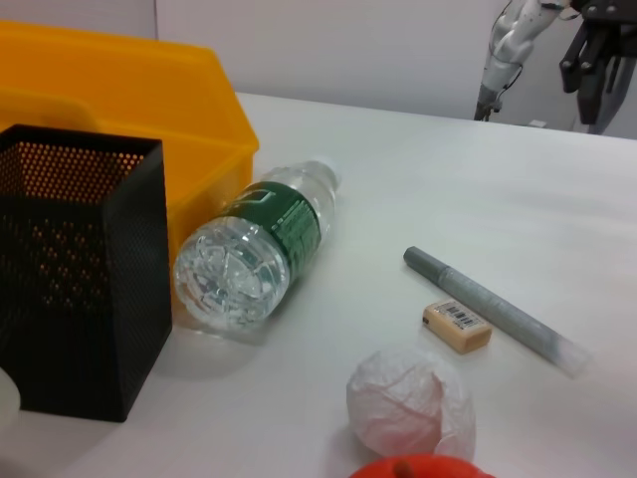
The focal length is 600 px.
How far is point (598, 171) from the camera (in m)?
0.589
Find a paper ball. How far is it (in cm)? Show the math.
Pixel: (410, 404)
Edges: (347, 398), (472, 406)
Size in pixels = √((472 − 347)² + (406 − 398)²) = 125 px
Real size ≈ 5.1 cm
Distance = focal length × real size / size in pixels = 600 × 5.1 / 125 = 24.5 cm
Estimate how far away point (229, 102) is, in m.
0.412
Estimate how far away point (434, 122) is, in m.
0.697
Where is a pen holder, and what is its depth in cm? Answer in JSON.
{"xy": [75, 278], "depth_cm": 23.9}
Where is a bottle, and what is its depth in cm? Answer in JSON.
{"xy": [259, 255], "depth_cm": 31.3}
